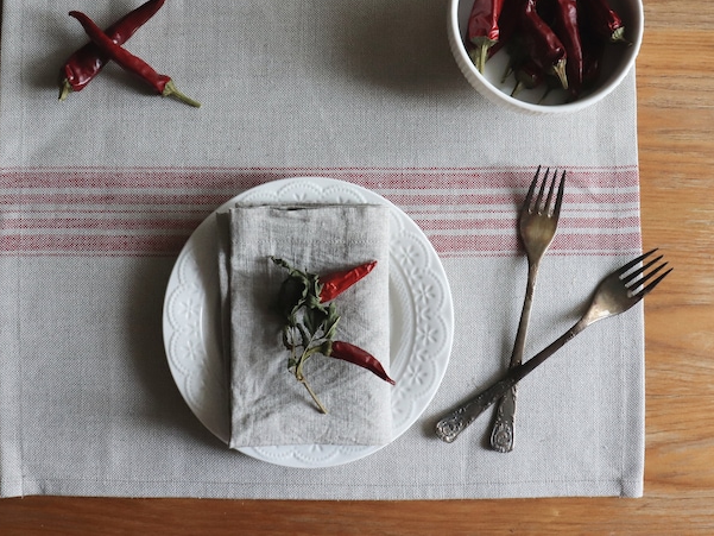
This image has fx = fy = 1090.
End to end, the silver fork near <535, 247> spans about 193 millimetres.
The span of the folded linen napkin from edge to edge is 102 millimetres.
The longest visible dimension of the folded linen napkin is 151 millimetres.
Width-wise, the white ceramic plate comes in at 188 millimetres.
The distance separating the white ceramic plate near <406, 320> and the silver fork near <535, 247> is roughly 103 millimetres.
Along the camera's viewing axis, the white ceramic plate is 709 millimetres out.
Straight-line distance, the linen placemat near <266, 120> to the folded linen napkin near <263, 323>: 141 millimetres.
